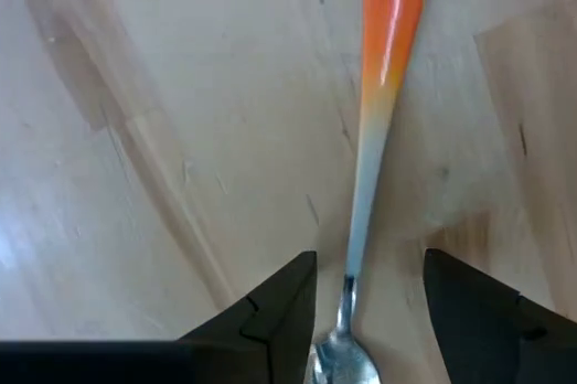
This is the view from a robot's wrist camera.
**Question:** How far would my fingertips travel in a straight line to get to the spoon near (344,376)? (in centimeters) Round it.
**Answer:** Approximately 4 cm.

